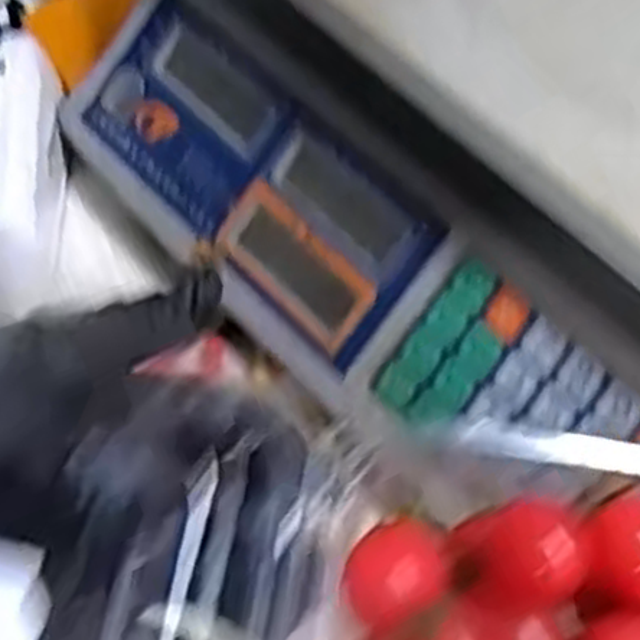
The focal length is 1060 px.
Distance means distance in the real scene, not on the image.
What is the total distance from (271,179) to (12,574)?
0.793 feet

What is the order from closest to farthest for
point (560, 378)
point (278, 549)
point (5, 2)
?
point (278, 549), point (560, 378), point (5, 2)

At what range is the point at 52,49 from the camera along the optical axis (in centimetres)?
56.6

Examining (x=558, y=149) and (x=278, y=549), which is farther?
(x=558, y=149)

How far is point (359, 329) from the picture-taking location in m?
0.434

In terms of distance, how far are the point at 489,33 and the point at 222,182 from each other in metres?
0.134

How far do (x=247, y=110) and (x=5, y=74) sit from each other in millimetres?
111

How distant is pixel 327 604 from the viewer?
280mm

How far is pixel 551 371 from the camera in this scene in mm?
393

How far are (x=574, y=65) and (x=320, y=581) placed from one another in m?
0.237

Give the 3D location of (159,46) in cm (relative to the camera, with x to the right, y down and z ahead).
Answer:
(-7.4, -12.6, 48.9)

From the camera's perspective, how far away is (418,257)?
1.382ft

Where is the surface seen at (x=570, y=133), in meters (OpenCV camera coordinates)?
(0.097, -0.072, 0.401)

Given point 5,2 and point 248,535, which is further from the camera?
point 5,2

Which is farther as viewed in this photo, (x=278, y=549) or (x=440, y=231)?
(x=440, y=231)

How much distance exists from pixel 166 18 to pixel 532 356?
0.772 ft

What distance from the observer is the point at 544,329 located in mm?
394

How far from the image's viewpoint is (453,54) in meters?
0.415

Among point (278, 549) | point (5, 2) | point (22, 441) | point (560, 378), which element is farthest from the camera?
point (5, 2)

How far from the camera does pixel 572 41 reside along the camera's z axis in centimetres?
41.9

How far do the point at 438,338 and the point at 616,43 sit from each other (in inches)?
5.56

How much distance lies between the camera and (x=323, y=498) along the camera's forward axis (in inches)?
11.27

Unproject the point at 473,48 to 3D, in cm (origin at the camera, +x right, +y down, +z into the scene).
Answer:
(6.1, -10.9, 41.6)
